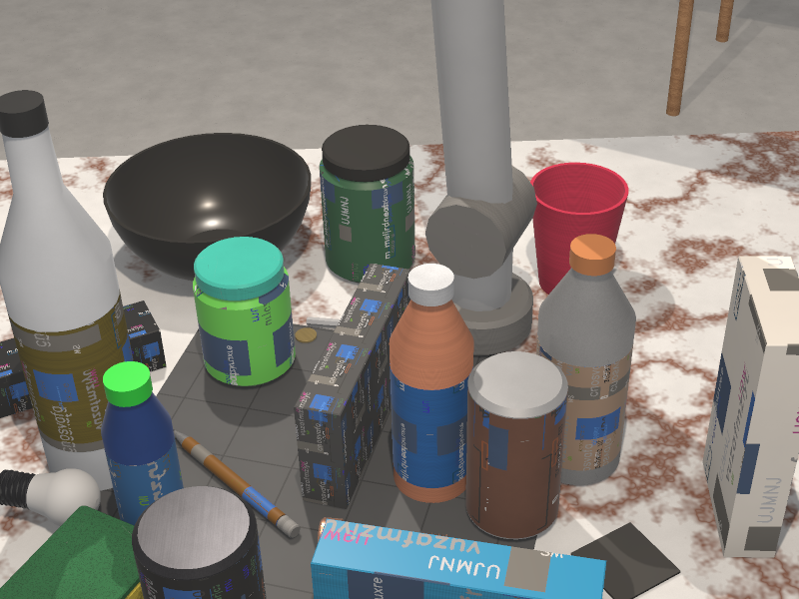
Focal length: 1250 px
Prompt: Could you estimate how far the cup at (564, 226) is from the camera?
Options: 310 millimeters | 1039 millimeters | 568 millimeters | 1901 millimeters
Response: 1039 millimeters

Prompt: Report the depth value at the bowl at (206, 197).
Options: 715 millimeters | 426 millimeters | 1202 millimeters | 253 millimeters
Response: 1202 millimeters

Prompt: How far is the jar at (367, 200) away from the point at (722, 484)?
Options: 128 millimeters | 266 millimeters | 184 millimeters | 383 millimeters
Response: 383 millimeters

